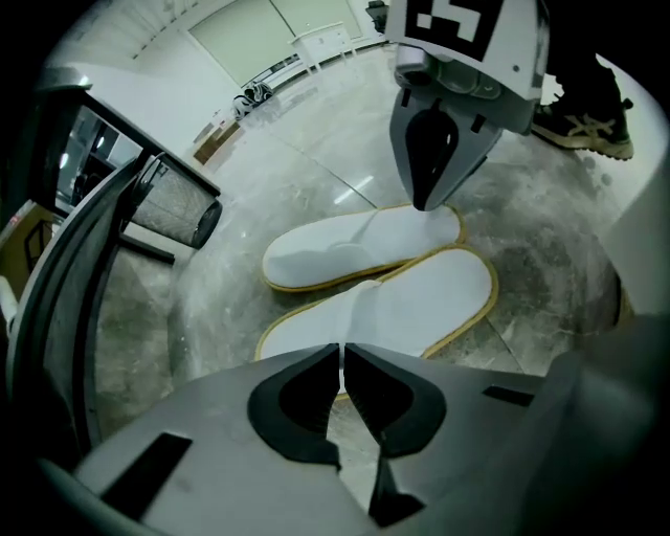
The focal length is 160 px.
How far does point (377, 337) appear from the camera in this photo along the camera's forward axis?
0.463ft

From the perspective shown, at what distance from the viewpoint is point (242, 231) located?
0.336 metres

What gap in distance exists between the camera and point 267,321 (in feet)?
0.726

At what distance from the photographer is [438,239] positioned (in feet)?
0.509

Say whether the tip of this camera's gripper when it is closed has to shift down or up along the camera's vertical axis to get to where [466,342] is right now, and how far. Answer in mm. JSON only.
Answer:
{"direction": "down", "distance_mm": 21}

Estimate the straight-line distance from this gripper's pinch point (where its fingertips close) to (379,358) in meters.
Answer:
0.033

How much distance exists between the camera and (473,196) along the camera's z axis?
0.158 m

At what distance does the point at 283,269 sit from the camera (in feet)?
0.674

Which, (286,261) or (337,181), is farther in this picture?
(337,181)

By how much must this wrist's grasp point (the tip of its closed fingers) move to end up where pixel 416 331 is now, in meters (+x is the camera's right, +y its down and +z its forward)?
(0.066, 0.008, 0.026)

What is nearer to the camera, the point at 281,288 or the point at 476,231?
the point at 476,231

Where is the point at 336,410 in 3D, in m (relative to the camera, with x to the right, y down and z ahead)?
(-0.002, 0.165, 0.144)

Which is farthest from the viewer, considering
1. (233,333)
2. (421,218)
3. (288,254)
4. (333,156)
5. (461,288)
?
(333,156)

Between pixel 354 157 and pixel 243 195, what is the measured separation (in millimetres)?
349

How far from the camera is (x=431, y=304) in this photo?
13.8 centimetres

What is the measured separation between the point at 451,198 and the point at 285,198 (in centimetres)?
29.6

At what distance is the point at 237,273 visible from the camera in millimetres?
291

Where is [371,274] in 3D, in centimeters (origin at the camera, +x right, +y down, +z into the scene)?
(3.8, 0.9, 18.2)

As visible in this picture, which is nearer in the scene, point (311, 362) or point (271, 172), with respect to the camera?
point (311, 362)

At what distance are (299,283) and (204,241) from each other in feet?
1.523

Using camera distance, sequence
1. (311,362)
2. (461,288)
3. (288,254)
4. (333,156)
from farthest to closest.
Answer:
(333,156) > (288,254) > (461,288) > (311,362)

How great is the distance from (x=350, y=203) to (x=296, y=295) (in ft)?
0.518

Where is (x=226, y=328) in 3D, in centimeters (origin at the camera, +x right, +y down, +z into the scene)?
(-21.5, 11.7, 25.7)

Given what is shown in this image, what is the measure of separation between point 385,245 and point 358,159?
0.646ft

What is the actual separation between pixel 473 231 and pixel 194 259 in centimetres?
71.9

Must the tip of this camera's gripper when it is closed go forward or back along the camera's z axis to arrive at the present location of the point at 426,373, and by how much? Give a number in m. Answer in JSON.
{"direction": "back", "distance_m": 0.052}

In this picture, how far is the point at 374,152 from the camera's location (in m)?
0.252
